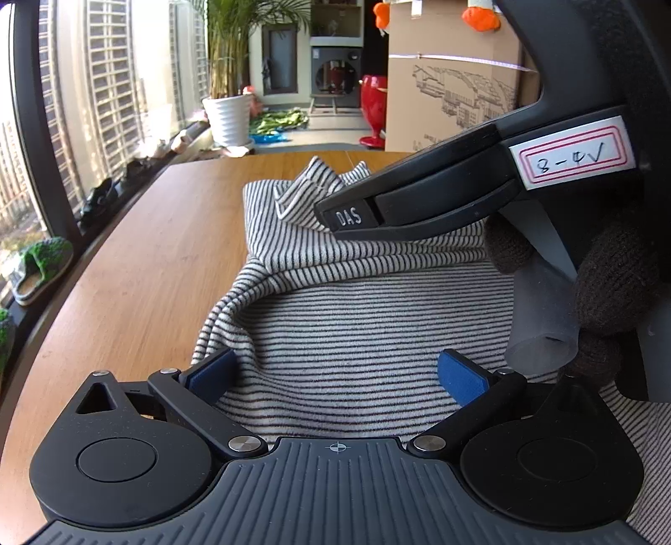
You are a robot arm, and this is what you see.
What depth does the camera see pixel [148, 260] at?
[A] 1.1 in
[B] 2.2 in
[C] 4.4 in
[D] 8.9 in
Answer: D
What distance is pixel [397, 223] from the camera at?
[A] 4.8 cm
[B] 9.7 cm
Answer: B
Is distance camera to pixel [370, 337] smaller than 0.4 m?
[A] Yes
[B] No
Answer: A
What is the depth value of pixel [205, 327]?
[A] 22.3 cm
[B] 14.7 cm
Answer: B
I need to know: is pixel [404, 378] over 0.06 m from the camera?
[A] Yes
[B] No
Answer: A
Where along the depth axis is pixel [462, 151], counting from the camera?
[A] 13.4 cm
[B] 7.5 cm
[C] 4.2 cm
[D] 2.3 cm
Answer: B
